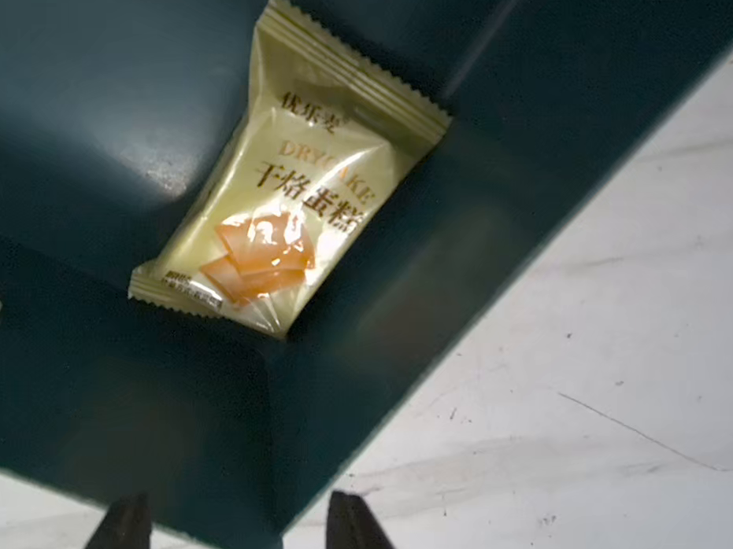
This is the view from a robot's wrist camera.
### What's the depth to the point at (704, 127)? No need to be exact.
17 cm.

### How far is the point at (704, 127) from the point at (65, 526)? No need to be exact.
26 cm.

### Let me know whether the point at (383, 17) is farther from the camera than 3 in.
Yep.

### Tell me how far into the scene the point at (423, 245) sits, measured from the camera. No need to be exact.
13 cm.

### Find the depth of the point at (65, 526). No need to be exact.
21 cm.

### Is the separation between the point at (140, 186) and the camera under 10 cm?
Nope.

